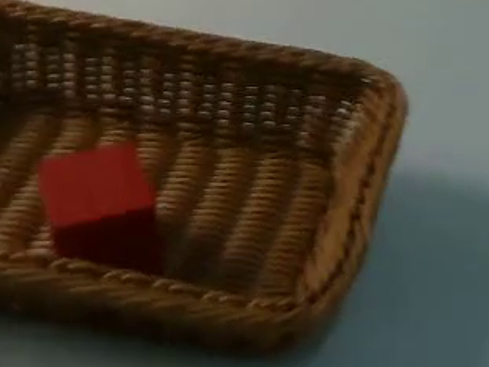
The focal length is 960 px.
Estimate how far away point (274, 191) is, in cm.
55.6
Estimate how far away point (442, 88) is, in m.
0.641
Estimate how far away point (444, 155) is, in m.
0.595
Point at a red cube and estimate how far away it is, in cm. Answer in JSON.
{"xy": [96, 191], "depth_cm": 47.6}
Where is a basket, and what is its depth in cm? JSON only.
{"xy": [268, 144], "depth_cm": 57.9}
